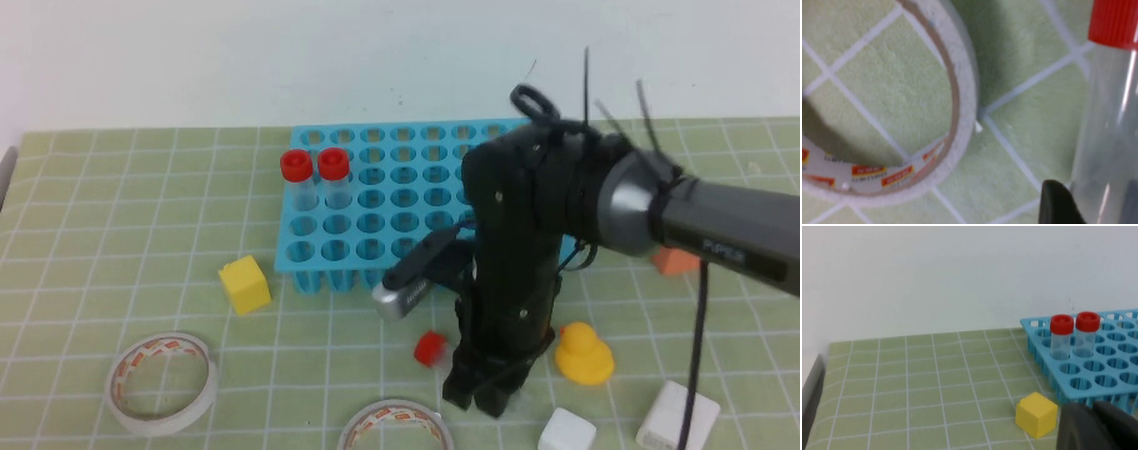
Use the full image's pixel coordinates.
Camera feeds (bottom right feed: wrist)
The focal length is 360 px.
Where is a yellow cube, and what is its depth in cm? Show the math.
Location: (1035, 414)
Opposite edges: (1019, 402), (1054, 428)
Apparent size = sqrt((1054 - 1019)^2 + (428 - 402)^2) = 44 px
Real size ≈ 5.6 cm
Depth = focal length * real size / apparent size = 360 * 5.6 / 44 = 45.8 cm
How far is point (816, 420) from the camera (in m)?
0.510
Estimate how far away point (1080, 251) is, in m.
0.638
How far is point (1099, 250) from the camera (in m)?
0.640
